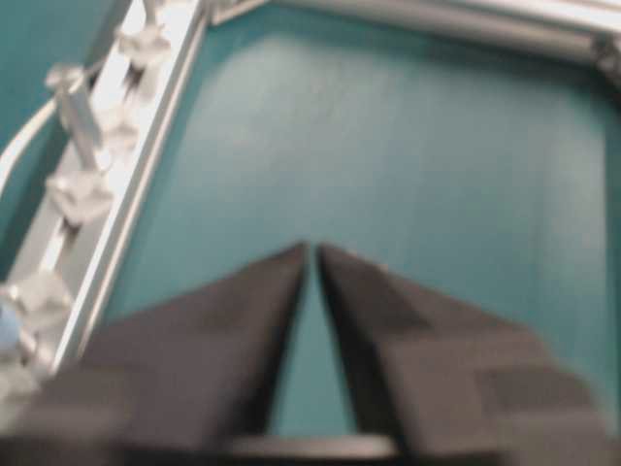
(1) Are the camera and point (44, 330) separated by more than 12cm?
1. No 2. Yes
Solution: 2
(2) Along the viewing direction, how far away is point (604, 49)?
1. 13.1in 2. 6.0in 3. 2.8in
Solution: 1
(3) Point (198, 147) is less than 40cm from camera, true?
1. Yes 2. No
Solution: 1
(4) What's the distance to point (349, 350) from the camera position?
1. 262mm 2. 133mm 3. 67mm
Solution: 2
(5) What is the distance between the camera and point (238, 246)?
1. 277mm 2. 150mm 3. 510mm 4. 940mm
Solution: 1
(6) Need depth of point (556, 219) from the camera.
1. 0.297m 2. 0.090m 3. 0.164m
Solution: 1
